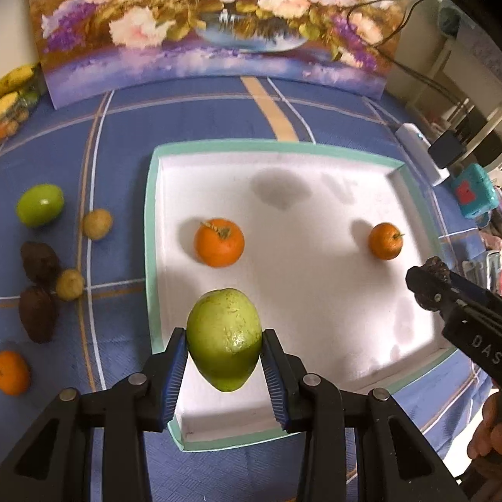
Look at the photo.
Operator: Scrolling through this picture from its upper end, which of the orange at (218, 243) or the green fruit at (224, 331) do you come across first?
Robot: The orange.
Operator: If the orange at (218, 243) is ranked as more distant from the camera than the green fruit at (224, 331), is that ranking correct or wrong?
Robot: Correct.
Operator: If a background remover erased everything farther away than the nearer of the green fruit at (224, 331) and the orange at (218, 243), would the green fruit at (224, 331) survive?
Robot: Yes.
